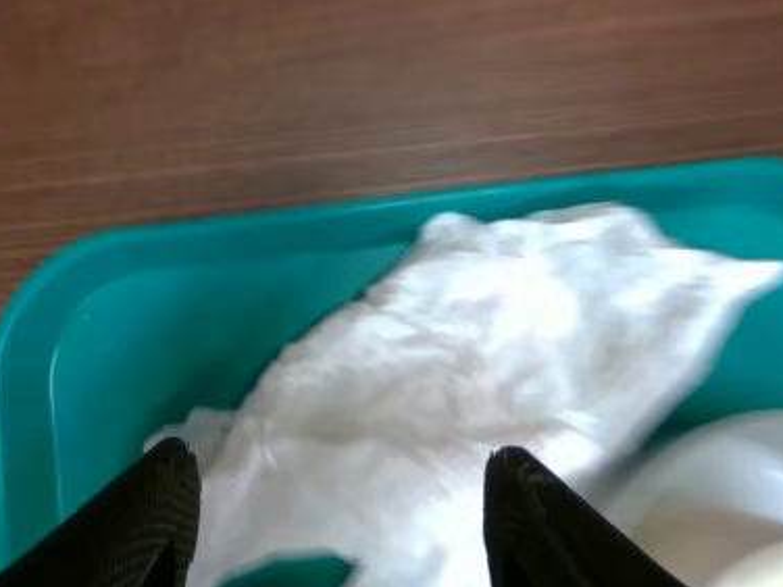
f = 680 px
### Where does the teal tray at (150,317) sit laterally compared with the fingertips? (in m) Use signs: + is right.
-0.066

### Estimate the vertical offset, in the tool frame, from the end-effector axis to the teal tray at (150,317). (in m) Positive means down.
0.054

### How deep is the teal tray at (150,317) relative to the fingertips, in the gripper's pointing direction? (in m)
0.123

